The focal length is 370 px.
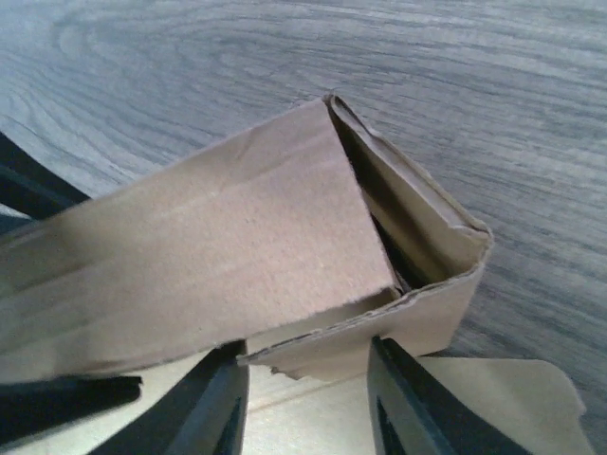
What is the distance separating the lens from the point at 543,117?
6.29 inches

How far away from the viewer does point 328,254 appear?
7.3 centimetres

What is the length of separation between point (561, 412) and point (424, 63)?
163 mm

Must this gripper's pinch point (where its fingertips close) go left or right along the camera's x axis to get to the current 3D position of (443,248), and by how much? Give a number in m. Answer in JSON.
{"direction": "right", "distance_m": 0.032}

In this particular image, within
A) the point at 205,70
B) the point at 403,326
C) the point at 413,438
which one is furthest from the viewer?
the point at 205,70

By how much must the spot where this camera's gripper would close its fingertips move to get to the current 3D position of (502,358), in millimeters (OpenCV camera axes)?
(73, 15, 42)

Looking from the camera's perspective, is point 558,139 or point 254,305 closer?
point 254,305

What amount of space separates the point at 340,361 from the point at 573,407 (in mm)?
83

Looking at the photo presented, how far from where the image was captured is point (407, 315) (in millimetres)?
84

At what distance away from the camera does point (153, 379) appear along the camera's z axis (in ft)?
0.611

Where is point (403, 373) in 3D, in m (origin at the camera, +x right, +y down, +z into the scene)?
(0.020, 0.029, 0.073)

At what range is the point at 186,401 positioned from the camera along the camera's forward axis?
2.44 inches

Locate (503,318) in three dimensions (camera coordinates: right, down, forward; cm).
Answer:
(7.8, 3.5, 14.1)

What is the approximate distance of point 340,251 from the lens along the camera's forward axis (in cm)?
7.2

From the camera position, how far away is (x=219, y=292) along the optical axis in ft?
0.256

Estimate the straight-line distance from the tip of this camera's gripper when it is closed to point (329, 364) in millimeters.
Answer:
26

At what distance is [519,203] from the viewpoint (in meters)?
0.152

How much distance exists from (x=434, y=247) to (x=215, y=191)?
0.179 feet

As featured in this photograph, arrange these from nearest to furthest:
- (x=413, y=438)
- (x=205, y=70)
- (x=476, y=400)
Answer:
(x=413, y=438), (x=476, y=400), (x=205, y=70)

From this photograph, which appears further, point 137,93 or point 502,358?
point 137,93

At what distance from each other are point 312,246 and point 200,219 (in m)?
0.028

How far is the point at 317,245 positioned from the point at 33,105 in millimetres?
348

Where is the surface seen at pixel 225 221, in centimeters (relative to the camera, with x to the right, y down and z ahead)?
(-1.7, -0.1, 8.2)

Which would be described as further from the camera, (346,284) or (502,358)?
(502,358)

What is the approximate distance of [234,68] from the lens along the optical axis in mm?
238

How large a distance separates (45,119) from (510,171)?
0.336 metres

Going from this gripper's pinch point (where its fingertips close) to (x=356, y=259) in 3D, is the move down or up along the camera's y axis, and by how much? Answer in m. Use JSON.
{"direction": "up", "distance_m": 0.028}
